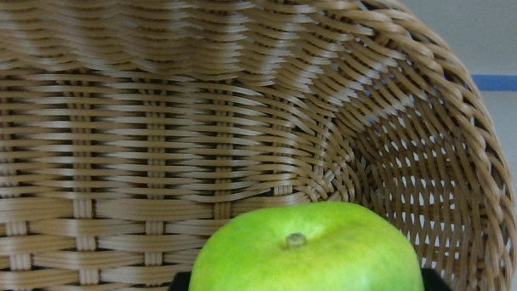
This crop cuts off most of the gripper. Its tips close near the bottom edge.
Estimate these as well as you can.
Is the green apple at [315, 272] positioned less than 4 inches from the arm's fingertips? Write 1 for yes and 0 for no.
1

